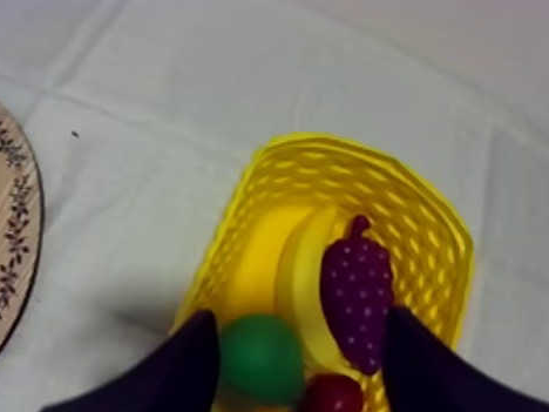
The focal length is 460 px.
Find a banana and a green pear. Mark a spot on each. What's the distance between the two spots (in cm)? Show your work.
Banana: at (299, 276), depth ≈ 34.8 cm
Green pear: at (261, 358), depth ≈ 29.2 cm
Difference across the image ≈ 5.4 cm
Depth difference = 34.8 - 29.2 = 5.6 cm
Straight-line distance = sqrt(difference across the image^2 + depth difference^2) = sqrt(5.4^2 + 5.6^2) = 7.8 cm
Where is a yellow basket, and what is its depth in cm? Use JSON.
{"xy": [429, 224], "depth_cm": 34.8}
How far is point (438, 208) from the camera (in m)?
0.33
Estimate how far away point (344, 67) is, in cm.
46.6
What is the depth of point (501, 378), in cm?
41.1
